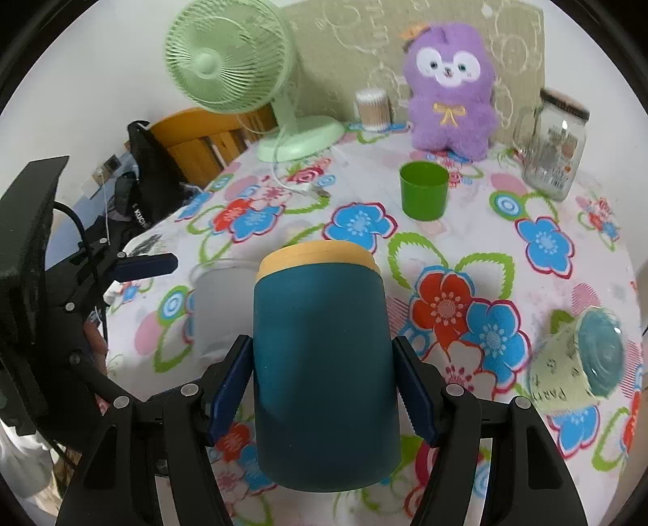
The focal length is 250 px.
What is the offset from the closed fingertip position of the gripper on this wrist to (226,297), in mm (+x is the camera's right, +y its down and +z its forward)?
(-71, -21, 41)

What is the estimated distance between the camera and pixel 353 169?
33.0cm

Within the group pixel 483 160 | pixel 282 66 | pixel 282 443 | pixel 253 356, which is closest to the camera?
pixel 282 443

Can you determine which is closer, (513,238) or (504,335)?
(504,335)

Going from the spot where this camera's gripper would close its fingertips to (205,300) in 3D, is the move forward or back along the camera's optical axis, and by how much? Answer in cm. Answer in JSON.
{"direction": "forward", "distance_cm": 4.1}

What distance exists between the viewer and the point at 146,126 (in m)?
0.662

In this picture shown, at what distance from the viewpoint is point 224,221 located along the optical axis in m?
0.334

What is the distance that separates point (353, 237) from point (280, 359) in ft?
0.606

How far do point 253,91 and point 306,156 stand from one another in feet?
0.483

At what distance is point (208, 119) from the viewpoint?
0.546 metres

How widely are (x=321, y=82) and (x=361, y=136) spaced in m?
0.156

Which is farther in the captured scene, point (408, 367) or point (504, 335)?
point (504, 335)

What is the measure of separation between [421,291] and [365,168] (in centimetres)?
20.7

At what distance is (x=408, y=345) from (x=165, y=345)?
0.258 m

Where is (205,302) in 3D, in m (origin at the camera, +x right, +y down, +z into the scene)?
(-0.087, 0.019, 0.170)

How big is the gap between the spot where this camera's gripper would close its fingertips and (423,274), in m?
0.126

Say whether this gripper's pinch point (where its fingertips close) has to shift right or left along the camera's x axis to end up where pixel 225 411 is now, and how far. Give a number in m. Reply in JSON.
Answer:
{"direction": "left", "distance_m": 0.035}

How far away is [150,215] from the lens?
756 mm

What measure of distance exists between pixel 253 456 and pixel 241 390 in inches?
4.49

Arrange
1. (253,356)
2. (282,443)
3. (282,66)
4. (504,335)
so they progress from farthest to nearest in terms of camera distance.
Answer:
(282,66), (504,335), (253,356), (282,443)

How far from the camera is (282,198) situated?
327 millimetres

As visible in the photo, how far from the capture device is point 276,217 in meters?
0.305

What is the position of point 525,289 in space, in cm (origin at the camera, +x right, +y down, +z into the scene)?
(18.6, 1.2, 17.3)

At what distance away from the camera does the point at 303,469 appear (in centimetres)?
7.1

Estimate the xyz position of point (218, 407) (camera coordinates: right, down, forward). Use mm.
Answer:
(-35, 44, 70)

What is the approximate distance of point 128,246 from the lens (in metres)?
0.574

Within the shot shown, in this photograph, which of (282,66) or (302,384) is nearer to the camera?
(302,384)
